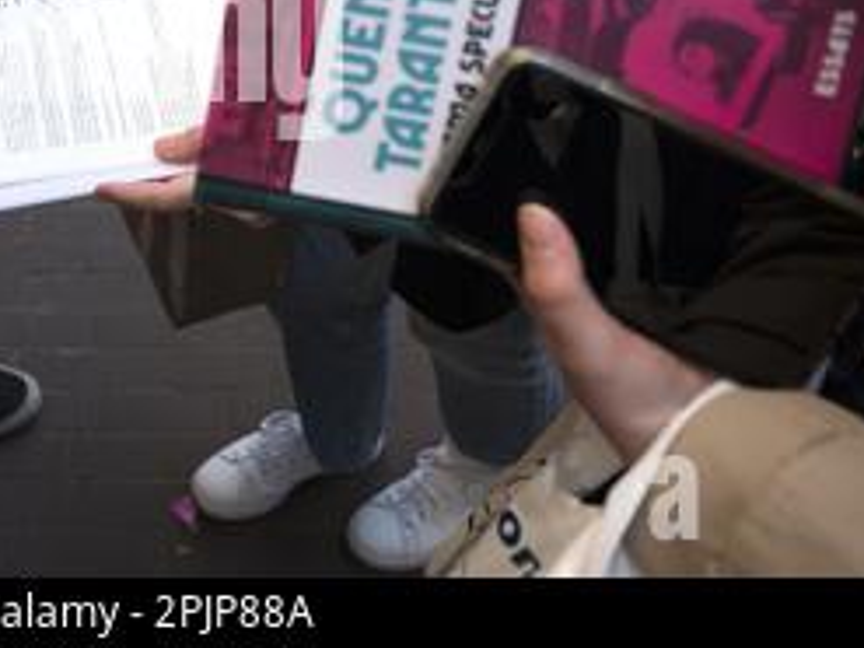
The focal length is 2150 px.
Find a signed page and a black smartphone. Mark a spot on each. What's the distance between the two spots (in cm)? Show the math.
Signed page: at (64, 19), depth ≈ 95.4 cm
Black smartphone: at (662, 218), depth ≈ 78.1 cm
Difference across the image ≈ 23.8 cm
Depth difference = 95.4 − 78.1 = 17.3 cm
Total distance = √(difference across the image² + depth difference²) = √(23.8² + 17.3²) = 29.4 cm
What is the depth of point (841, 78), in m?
0.751
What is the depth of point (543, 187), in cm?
79.0
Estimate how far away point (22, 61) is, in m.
0.936
